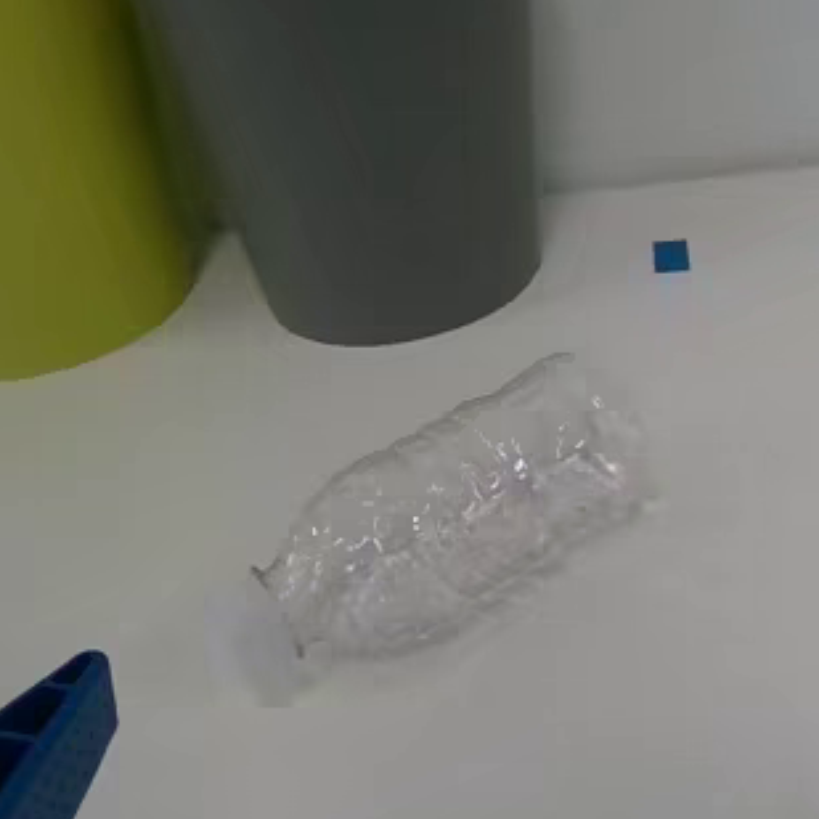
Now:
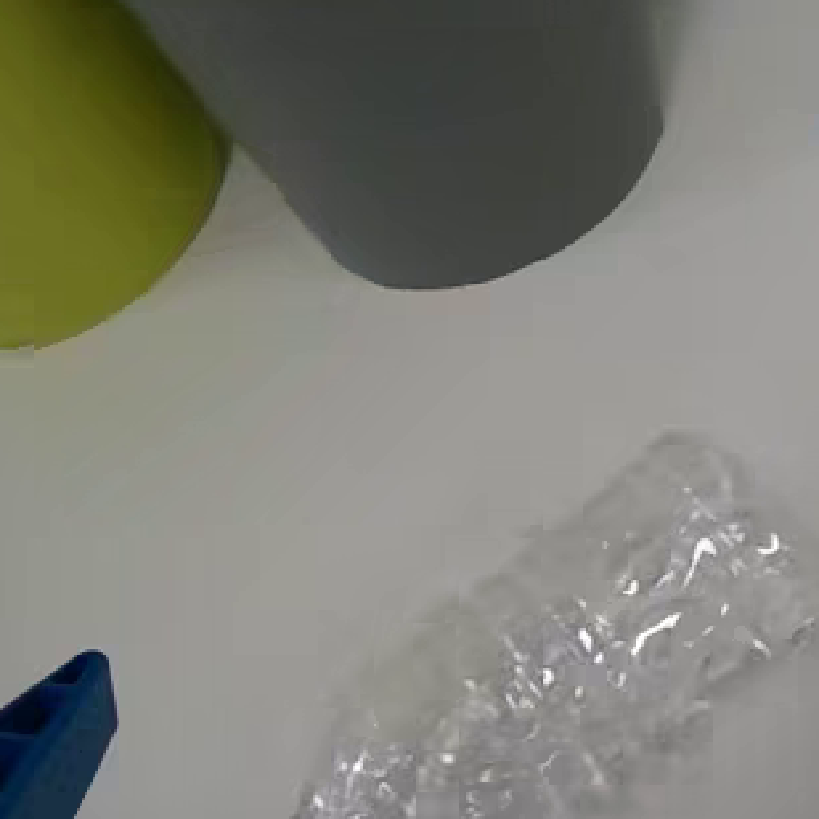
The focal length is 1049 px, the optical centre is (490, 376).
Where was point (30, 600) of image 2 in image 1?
[11, 530]
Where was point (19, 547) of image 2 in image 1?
[2, 499]
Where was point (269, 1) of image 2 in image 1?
[300, 97]
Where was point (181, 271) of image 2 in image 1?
[155, 339]
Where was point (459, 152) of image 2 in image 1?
[404, 231]
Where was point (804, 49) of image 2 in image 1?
[640, 229]
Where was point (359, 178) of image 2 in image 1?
[329, 244]
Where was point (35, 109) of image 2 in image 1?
[83, 184]
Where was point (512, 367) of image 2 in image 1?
[424, 389]
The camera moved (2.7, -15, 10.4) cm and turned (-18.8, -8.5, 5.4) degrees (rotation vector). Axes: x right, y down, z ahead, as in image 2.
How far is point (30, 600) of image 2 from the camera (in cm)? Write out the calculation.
Match in image 1: (11, 530)
Lens distortion: small
Corrected for the turn = (11, 530) rotated by (18.8, 8.5, -5.4) degrees = (189, 219)
Shift in y = 219 - 600 = -381 px
Pixels from centre = 219 - 376 = -157 px
Depth = (focal length · move down - pixels from centre · move ahead) / shift = (1049 · (-15) - (-157) · 10.4) / (-381) = (-15735 - (-1632.8)) / (-381) = -14102.2 / (-381) = 37.0 cm
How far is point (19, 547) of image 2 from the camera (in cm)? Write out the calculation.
Match in image 1: (2, 499)
Lens distortion: small
Corrected for the turn = (2, 499) rotated by (18.8, 8.5, -5.4) degrees = (175, 190)
Shift in y = 190 - 547 = -357 px
Pixels from centre = 190 - 376 = -186 px
Depth = (focal length · move down - pixels from centre · move ahead) / shift = (1049 · (-15) - (-186) · 10.4) / (-357) = (-15735 - (-1934.4)) / (-357) = -13800.6 / (-357) = 38.7 cm
